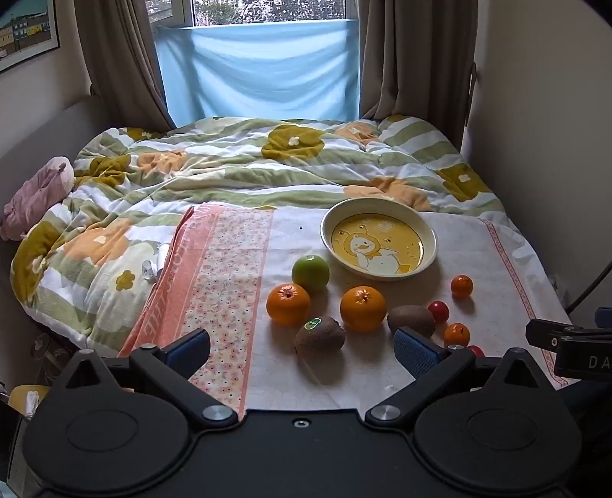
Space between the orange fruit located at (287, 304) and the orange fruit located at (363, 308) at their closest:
4.1cm
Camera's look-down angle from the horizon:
45°
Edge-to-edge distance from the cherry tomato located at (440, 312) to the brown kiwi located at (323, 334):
13.2cm
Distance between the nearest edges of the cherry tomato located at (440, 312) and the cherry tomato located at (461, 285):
4.2cm
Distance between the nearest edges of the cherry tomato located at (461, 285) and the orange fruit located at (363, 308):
13.0cm
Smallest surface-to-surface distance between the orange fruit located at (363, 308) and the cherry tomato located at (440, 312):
7.3cm
